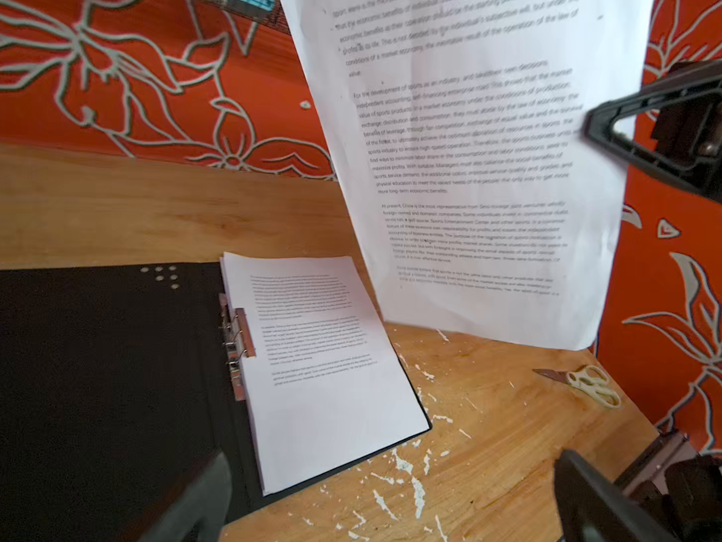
What left-right shift would put the TCP in line with the sheet located at <333, 403>? In cm, please. No need to be exact.
Answer: 6 left
Estimate depth: the sheet located at <333, 403>. In cm, please. No need to be exact. Digits only.
Answer: 41
